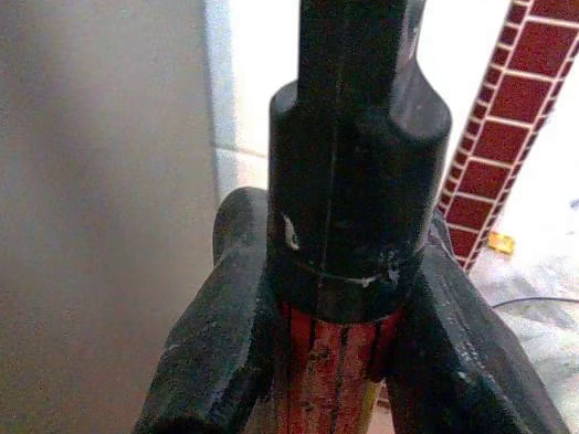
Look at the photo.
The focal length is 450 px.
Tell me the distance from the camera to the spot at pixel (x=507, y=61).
16.0 in.
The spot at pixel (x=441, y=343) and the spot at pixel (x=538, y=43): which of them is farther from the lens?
The spot at pixel (x=538, y=43).
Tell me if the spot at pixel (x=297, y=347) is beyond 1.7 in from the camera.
Yes.
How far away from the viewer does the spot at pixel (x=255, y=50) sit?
18.9 in.
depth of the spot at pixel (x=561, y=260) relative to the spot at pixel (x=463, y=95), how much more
24.8 in.
